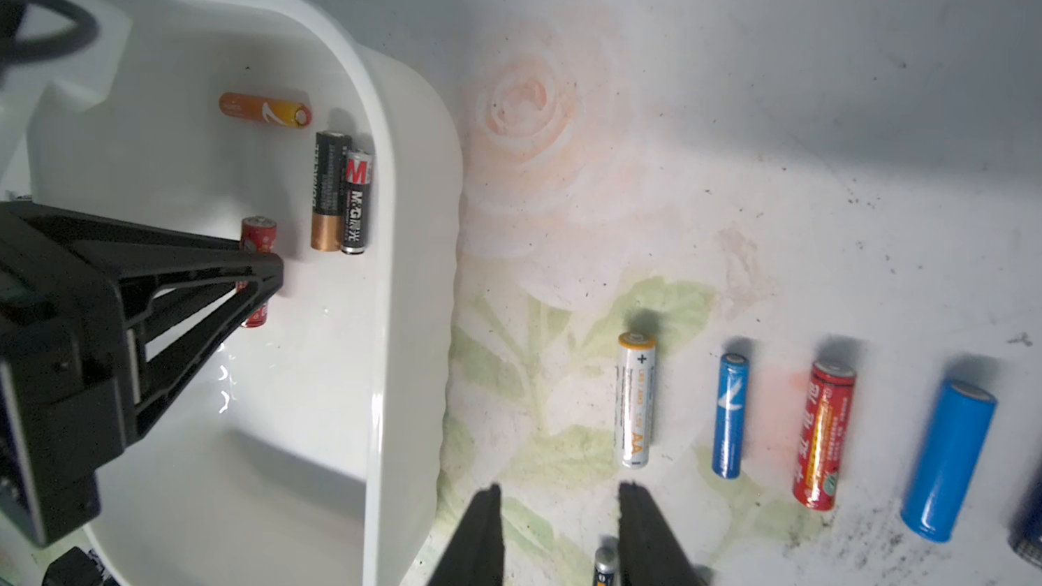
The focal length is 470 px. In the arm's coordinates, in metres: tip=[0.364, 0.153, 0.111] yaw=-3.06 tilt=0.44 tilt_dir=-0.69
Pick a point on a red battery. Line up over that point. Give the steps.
Red battery: at (832, 376)
Where the gripper would land: (549, 504)
Offset right in the picture ≈ 0.069 m
Offset up in the picture ≈ -0.002 m
Picture right, in the arm's axes = (cos(yaw), sin(yaw)) = (cos(-3.06), sin(-3.06)) = (-0.997, -0.082)
Picture up, in the arm's axes = (-sin(yaw), cos(yaw)) = (0.082, -0.997)
Move = offset right · picture right + offset up · picture up = 0.069 · (-0.997, -0.082) + (-0.002) · (0.082, -0.997) = (-0.069, -0.004) m
Goal = tip + move = (0.364, 0.153) + (-0.069, -0.004) = (0.295, 0.149) m
Distance to move = √((-0.069)² + (-0.004)²) = 0.069 m
Lined up before moving (within 0.02 m)? 0.069 ≥ 0.02, so no
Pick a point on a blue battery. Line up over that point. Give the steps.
Blue battery: at (958, 428)
Where the gripper would land: (549, 504)
Offset right in the picture ≈ 0.105 m
Offset up in the picture ≈ -0.013 m, after correcting for the viewing angle (in raw pixels, the point is above the landing spot)
Picture right, in the arm's axes = (cos(yaw), sin(yaw)) = (cos(-3.06), sin(-3.06)) = (-0.997, -0.082)
Picture up, in the arm's axes = (-sin(yaw), cos(yaw)) = (0.082, -0.997)
Move = offset right · picture right + offset up · picture up = 0.105 · (-0.997, -0.082) + (-0.013) · (0.082, -0.997) = (-0.106, 0.004) m
Goal = tip + move = (0.364, 0.153) + (-0.106, 0.004) = (0.258, 0.157) m
Distance to move = √((-0.106)² + 0.004²) = 0.106 m
Lined up before moving (within 0.02 m)? 0.106 ≥ 0.02, so no
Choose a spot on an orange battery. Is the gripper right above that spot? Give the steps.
Orange battery: at (255, 108)
Where the gripper would land: (549, 504)
Offset right in the picture ≈ -0.168 m
Offset up in the picture ≈ 0.083 m
Picture right, in the arm's axes = (cos(yaw), sin(yaw)) = (cos(-3.06), sin(-3.06)) = (-0.997, -0.082)
Picture up, in the arm's axes = (-sin(yaw), cos(yaw)) = (0.082, -0.997)
Move = offset right · picture right + offset up · picture up = -0.168 · (-0.997, -0.082) + 0.083 · (0.082, -0.997) = (0.174, -0.069) m
Goal = tip + move = (0.364, 0.153) + (0.174, -0.069) = (0.538, 0.084) m
Distance to move = √(0.174² + (-0.069)²) = 0.187 m
Lined up (within 0.02 m)? 0.187 ≥ 0.02, so no
